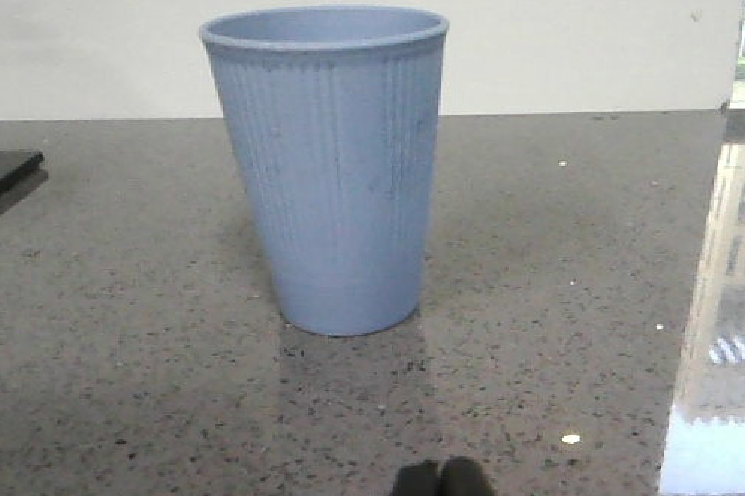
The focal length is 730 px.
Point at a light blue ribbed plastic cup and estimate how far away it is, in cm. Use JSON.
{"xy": [331, 160], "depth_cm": 23.2}
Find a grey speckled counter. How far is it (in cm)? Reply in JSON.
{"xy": [588, 395], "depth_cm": 24.4}
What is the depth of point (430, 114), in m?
0.246
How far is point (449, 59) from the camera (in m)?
0.539
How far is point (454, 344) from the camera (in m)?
0.273
